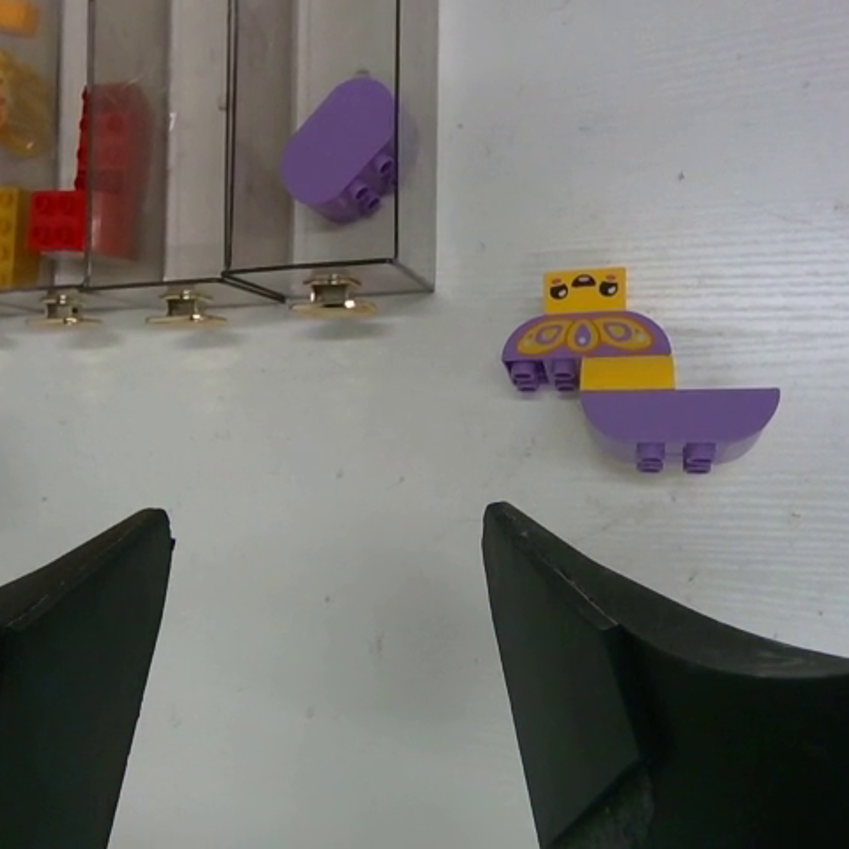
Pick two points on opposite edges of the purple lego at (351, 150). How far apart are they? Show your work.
Actual size ≈ 6.0 cm
Opposite edges: (308, 205), (394, 97)
Size in the image = √((394 - 308)² + (205 - 97)²) = 138 px
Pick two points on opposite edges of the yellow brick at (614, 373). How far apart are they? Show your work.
Actual size ≈ 3.1 cm
Opposite edges: (582, 373), (674, 373)
Size in the image = 674 - 582 = 92 px
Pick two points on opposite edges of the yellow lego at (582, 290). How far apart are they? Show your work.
Actual size ≈ 3.0 cm
Opposite edges: (545, 292), (624, 288)
Size in the image = √((624 - 545)² + (292 - 288)²) = 79 px
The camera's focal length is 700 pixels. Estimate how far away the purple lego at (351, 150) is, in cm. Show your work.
Depth = focal length × actual size / size in the image = 700 × 6.0 / 138 = 30.4 cm
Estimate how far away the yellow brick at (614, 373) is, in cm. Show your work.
Depth = focal length × actual size / size in the image = 700 × 3.1 / 92 = 23.6 cm
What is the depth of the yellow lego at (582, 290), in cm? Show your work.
Depth = focal length × actual size / size in the image = 700 × 3.0 / 79 = 26.6 cm
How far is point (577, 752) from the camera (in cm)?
8.9
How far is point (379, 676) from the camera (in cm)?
34.5
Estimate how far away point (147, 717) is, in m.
0.397
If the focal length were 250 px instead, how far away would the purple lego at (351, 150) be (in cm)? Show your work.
Depth = focal length × actual size / size in the image = 250 × 6.0 / 138 = 10.9 cm
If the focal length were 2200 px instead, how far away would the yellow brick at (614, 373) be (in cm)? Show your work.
Depth = focal length × actual size / size in the image = 2200 × 3.1 / 92 = 74.1 cm
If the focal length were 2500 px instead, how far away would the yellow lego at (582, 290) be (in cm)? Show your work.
Depth = focal length × actual size / size in the image = 2500 × 3.0 / 79 = 94.9 cm
